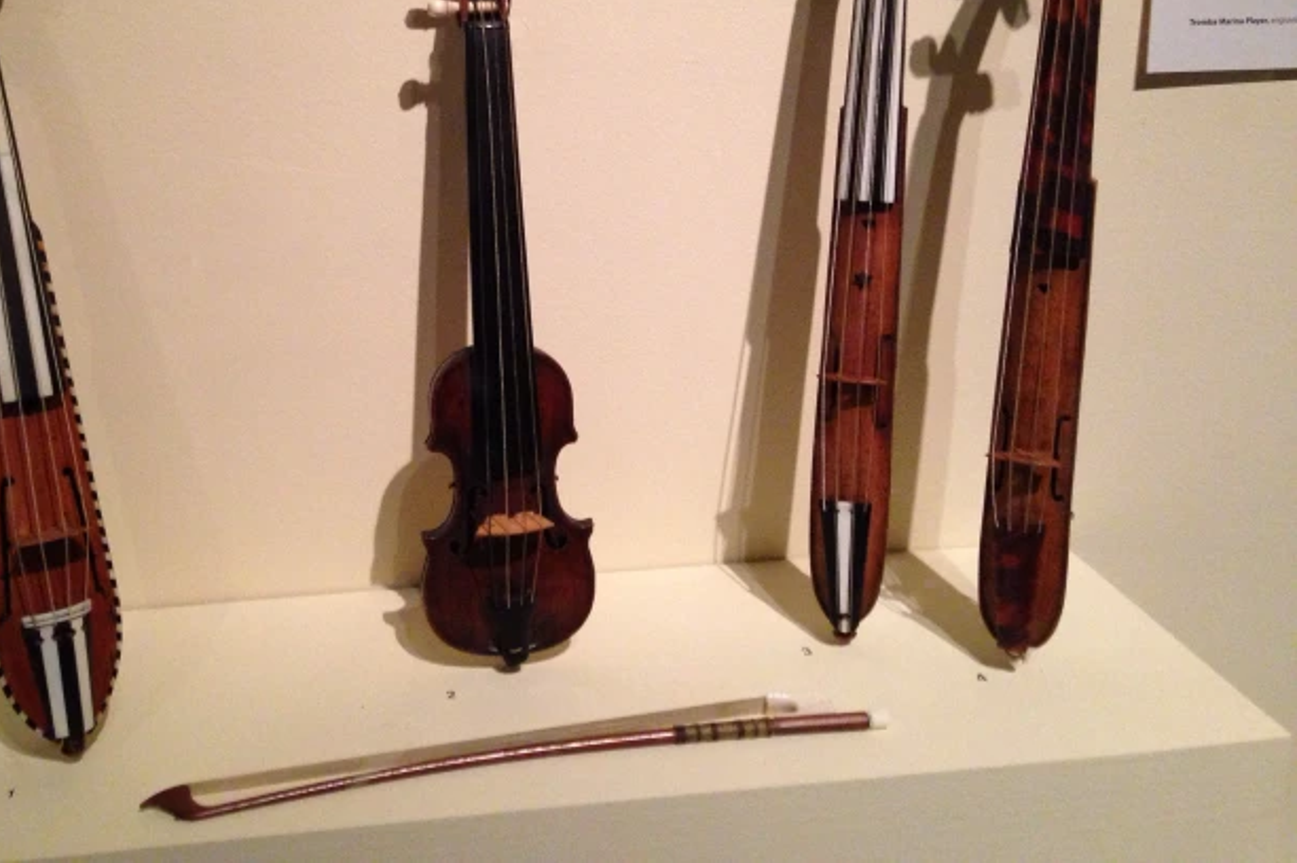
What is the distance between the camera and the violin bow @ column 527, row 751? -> About 25.2 inches from the camera.
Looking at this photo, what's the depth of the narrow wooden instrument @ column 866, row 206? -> It's roughly 26.4 inches from the lens.
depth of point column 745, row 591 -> Depth: 30.3 inches.
